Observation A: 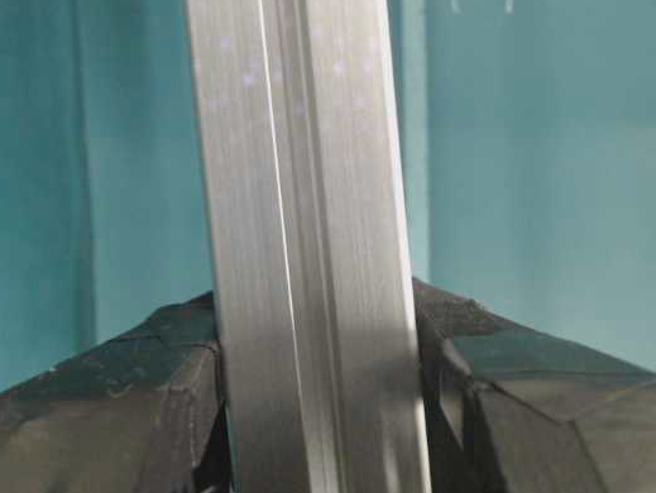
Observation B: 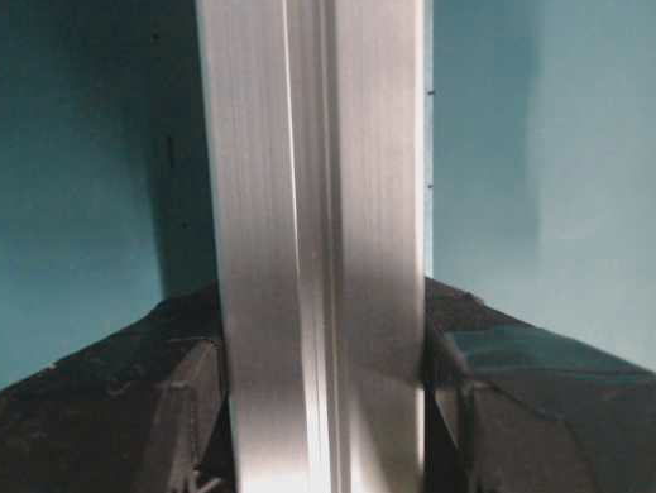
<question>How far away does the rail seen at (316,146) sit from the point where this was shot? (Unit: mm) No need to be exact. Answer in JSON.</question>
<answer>{"answer_mm": 114}</answer>
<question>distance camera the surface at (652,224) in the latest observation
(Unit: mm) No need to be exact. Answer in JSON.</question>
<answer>{"answer_mm": 167}</answer>
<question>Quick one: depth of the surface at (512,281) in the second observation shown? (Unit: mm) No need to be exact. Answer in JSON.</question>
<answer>{"answer_mm": 172}</answer>
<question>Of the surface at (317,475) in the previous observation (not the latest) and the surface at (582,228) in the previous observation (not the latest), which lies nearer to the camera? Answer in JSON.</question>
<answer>{"answer": "surface at (317,475) in the previous observation (not the latest)"}</answer>
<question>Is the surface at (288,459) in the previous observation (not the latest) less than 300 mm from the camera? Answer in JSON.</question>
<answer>{"answer": true}</answer>
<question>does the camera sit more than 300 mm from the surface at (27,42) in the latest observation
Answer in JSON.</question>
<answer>{"answer": false}</answer>
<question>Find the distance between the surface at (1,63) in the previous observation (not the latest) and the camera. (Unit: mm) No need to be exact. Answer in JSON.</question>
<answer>{"answer_mm": 453}</answer>
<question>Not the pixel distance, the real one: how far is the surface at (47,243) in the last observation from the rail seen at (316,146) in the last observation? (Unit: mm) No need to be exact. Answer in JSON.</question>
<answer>{"answer_mm": 81}</answer>
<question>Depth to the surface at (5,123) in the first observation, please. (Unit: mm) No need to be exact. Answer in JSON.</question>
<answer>{"answer_mm": 454}</answer>
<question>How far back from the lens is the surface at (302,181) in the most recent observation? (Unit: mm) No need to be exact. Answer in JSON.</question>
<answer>{"answer_mm": 115}</answer>
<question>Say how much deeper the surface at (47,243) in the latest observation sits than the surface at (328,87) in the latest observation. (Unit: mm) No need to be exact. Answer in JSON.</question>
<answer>{"answer_mm": 58}</answer>
